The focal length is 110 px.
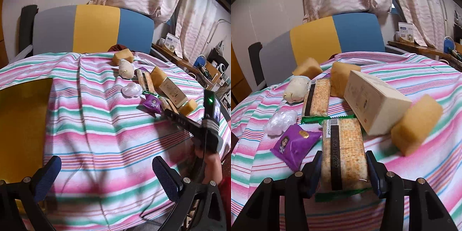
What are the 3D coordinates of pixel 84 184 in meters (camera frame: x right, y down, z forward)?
(-0.047, 0.109, 0.142)

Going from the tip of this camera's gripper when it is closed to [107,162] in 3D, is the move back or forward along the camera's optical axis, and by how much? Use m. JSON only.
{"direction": "forward", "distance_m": 0.050}

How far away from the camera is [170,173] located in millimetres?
73

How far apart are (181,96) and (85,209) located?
380 mm

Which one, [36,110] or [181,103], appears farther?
[181,103]

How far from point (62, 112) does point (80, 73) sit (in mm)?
146

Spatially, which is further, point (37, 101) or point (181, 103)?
point (181, 103)

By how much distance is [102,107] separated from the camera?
263 mm

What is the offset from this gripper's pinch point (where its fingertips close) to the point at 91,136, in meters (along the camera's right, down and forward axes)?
(-0.034, -0.006, 0.070)

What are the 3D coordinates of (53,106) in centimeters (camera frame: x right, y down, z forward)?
(-13.7, -2.2, 21.7)

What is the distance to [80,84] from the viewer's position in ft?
0.885

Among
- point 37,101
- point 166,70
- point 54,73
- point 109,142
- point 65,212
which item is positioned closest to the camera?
point 65,212

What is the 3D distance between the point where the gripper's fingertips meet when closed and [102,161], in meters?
0.059

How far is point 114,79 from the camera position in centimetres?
34.2

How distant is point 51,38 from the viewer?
2.065 ft

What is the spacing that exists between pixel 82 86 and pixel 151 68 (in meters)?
0.413

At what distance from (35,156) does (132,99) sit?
0.901 ft

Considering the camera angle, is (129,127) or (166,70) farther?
(166,70)

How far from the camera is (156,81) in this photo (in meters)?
0.367

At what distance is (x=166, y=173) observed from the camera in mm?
76

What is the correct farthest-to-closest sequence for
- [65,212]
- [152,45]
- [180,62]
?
[152,45] → [180,62] → [65,212]

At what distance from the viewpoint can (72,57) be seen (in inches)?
14.71

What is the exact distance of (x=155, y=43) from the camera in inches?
47.19

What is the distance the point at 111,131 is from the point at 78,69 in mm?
246

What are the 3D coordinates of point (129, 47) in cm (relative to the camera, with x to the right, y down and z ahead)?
(14.2, -64.8, 88.6)

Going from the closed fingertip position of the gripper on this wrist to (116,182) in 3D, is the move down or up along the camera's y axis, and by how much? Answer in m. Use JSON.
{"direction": "down", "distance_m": 0.066}

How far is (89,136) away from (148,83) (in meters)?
0.259
